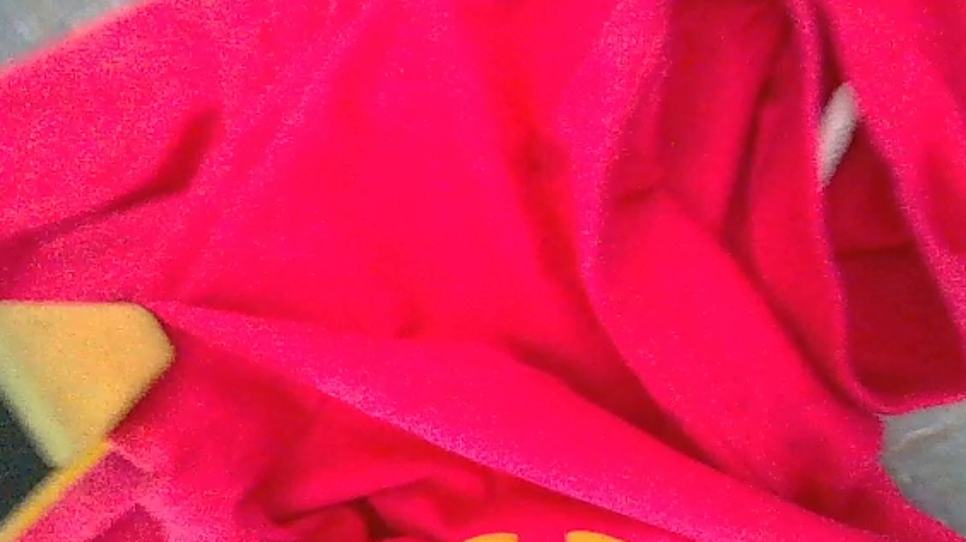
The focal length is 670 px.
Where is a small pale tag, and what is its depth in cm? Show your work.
Position in the image: (836, 129)
Endpoints: (820, 176), (849, 89)
Size in pixels = √((849 - 820)² + (176 - 89)²) = 92 px
Physical size ≈ 2.1 cm
Depth = focal length · physical size / size in pixels = 670 · 2.1 / 92 = 15.3 cm
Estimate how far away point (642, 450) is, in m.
0.143
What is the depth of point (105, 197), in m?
0.238
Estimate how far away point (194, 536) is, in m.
0.151
